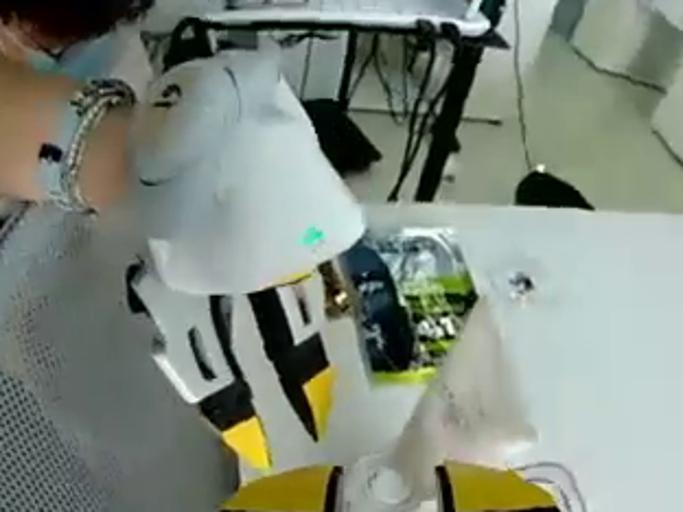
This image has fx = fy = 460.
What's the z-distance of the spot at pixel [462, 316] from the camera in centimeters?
39.6
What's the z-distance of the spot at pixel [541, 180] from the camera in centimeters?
137.5
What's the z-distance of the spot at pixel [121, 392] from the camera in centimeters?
25.0
